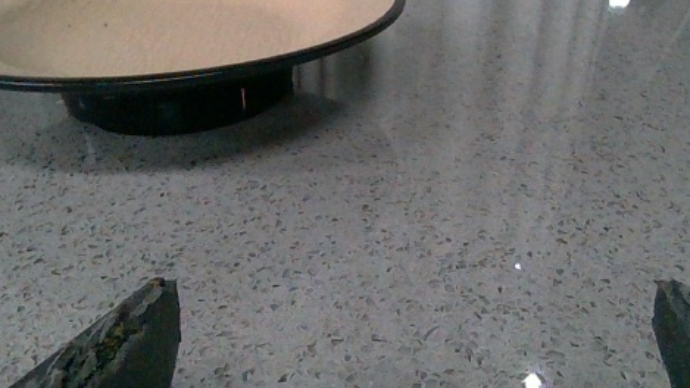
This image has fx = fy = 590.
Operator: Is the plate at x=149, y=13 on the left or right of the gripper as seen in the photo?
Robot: Left
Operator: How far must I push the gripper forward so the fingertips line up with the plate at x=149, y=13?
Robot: 25.7 cm
